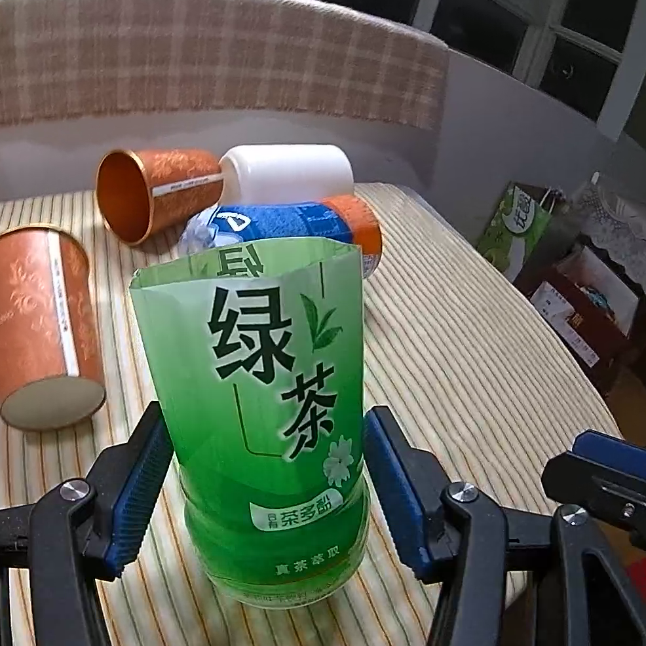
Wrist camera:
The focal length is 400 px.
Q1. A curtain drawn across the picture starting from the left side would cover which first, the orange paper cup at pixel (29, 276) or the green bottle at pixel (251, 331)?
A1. the orange paper cup

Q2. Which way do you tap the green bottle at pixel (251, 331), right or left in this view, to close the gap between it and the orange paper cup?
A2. left

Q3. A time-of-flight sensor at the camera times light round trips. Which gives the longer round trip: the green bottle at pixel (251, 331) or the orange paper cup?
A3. the orange paper cup

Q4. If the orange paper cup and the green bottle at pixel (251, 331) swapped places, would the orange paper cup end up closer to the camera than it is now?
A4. yes

